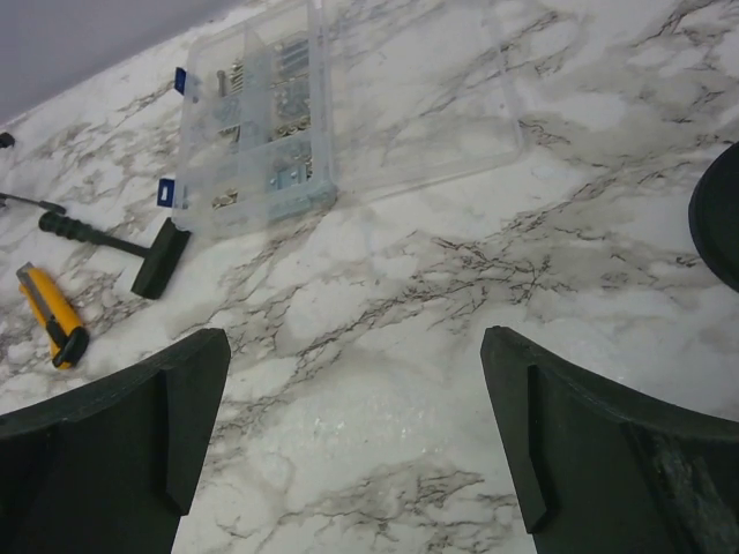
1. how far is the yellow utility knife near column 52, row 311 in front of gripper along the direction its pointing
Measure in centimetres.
16.9 centimetres
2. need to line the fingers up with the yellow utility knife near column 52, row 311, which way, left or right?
Left
